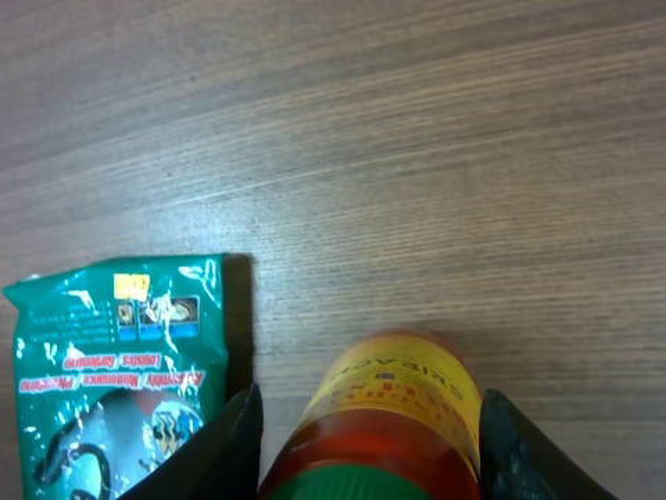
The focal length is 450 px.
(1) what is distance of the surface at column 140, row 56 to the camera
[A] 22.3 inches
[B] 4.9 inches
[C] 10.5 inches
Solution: [C] 10.5 inches
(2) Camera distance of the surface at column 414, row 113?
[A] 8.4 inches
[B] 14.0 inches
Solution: [A] 8.4 inches
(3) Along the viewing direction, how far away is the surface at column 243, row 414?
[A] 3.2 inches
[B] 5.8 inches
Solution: [A] 3.2 inches
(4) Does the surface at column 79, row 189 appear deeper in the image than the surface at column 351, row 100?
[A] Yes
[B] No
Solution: [A] Yes
